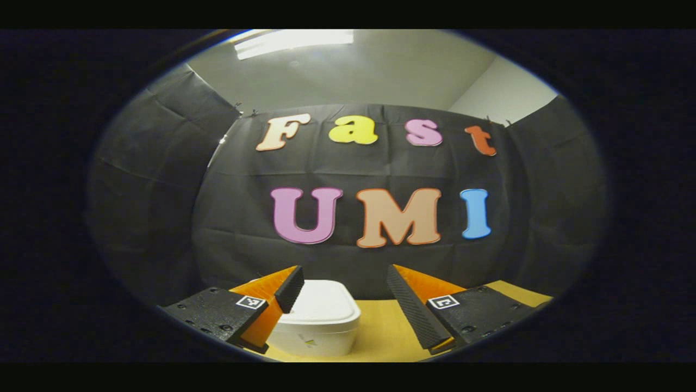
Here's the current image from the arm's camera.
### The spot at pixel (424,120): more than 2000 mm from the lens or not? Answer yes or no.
no

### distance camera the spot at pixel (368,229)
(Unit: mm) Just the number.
660

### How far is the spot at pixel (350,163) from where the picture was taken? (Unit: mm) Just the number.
728

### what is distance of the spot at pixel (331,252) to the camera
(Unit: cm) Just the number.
66.0

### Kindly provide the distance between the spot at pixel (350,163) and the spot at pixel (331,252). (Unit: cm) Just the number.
43.1

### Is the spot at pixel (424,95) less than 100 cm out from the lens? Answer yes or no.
no

